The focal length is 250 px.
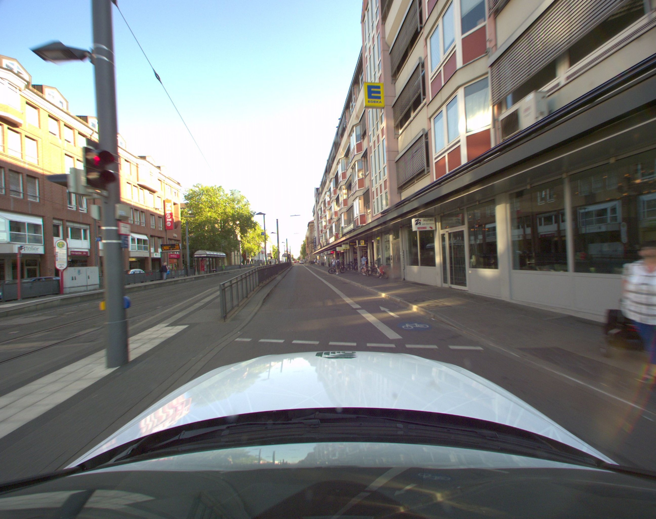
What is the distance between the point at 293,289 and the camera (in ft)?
42.2

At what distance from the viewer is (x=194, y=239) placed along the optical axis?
49854mm

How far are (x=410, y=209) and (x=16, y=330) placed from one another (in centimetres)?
1287

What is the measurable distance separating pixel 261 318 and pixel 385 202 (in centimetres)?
1032

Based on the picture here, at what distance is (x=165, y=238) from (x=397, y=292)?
44.1m

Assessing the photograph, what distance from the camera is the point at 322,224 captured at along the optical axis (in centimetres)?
4907

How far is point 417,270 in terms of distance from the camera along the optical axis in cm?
1215

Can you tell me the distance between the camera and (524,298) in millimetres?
6463

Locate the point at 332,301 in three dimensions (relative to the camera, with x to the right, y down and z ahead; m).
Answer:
(0.00, 1.57, 9.02)

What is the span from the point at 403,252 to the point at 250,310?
8.95 metres

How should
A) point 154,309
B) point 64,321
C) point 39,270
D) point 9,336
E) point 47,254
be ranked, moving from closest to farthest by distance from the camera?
1. point 9,336
2. point 64,321
3. point 154,309
4. point 47,254
5. point 39,270

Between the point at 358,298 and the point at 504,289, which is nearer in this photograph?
the point at 504,289

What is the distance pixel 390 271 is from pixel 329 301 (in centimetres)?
734

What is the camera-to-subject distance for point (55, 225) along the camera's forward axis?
22614 millimetres

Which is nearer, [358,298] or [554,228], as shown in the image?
[358,298]

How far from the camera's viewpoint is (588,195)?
940cm

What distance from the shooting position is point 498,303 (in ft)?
22.2

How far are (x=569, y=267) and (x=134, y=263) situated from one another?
48.6 metres

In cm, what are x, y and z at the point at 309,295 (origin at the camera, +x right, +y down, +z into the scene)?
(-99, 161, 1065)

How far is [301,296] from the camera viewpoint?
414 inches

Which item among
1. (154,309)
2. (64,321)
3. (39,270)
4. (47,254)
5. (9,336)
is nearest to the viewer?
(9,336)

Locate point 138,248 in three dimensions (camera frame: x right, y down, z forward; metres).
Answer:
(-26.39, -1.22, 33.30)

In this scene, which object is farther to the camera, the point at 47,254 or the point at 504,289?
the point at 47,254
